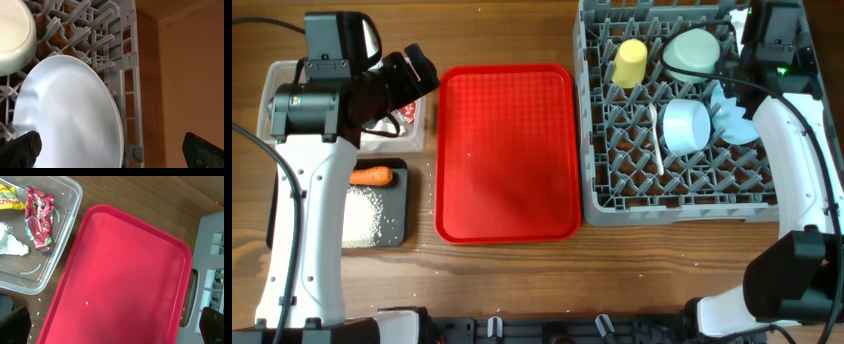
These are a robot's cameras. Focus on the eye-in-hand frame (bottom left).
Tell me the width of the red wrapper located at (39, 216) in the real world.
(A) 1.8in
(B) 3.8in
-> A
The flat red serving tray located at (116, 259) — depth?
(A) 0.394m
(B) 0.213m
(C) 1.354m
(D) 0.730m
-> A
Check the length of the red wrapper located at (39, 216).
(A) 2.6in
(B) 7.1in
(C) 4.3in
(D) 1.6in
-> C
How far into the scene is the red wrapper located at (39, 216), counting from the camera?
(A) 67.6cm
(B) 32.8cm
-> B
